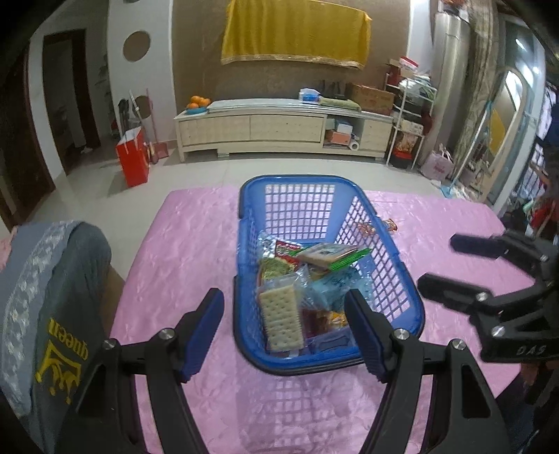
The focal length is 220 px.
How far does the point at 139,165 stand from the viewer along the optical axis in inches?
47.98

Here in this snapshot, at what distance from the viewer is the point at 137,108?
130.3 cm

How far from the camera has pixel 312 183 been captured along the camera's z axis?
0.326m

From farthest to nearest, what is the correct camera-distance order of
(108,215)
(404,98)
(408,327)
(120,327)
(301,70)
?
(301,70)
(404,98)
(108,215)
(120,327)
(408,327)

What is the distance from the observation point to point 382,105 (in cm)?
137.2

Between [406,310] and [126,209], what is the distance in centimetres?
149.4

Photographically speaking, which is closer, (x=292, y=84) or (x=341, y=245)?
(x=341, y=245)

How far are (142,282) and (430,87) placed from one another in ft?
6.814

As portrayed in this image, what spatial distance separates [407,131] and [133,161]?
2112mm

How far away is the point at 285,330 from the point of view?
0.784ft

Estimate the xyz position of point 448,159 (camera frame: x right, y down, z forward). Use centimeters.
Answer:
(148.6, -67.4, 140.2)

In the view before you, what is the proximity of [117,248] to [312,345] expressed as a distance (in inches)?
45.28

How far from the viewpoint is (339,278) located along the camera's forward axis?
284 mm

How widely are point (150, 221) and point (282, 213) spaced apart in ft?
3.381

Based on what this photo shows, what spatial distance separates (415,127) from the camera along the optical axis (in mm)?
1361

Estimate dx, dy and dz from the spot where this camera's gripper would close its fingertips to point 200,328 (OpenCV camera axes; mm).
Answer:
(-35, 5, -51)

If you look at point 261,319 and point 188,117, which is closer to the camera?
point 261,319

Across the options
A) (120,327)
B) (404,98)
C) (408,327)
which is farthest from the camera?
(404,98)

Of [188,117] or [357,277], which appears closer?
[357,277]

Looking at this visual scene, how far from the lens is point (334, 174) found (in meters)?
1.463

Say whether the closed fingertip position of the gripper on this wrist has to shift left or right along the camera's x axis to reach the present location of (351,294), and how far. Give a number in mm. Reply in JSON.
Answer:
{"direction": "right", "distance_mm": 37}

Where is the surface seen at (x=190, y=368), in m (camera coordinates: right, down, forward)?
(-0.035, 0.051, 0.064)

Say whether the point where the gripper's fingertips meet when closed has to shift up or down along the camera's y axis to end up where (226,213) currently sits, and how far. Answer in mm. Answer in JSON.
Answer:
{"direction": "up", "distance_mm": 80}

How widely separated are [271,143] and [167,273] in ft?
4.668

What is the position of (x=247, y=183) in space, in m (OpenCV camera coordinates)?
(-0.051, -0.072, 0.299)

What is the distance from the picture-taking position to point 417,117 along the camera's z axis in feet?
4.328

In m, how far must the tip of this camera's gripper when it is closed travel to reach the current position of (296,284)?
0.146
